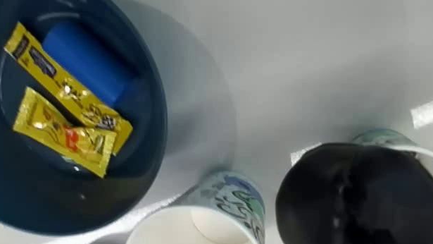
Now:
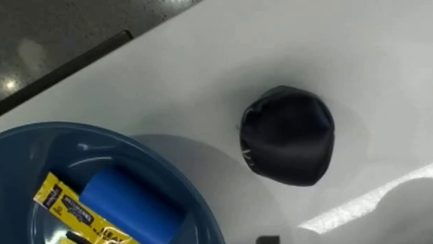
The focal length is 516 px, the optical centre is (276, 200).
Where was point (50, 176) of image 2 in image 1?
[19, 26]
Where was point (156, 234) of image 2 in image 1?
[111, 90]
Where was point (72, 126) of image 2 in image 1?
out of view
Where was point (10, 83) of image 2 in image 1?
out of view
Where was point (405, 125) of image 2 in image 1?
[341, 11]
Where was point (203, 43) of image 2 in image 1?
out of view
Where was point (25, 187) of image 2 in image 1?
out of view
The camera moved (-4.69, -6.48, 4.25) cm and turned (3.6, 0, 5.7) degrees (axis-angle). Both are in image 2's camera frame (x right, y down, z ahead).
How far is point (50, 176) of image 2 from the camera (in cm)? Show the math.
Match in image 1: (19, 26)
Lens distortion: small
Without the rotation = (19, 26) rotated by (-3.6, 0, -5.7) degrees = (9, 87)
Disparity in y = 87 - 176 = -89 px
Pixels from centre = 87 - 200 = -113 px
Depth = (focal length * move down - pixels from centre * move ahead) / disparity = (516 * (-6.48) - (-113) * 4.25) / (-89) = (-3343.68 - (-480.25)) / (-89) = -2863.43 / (-89) = 32.2 cm
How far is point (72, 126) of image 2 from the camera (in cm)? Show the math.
Match in image 1: out of view, so can't triangulate
Depth by eye ~ 26.1 cm
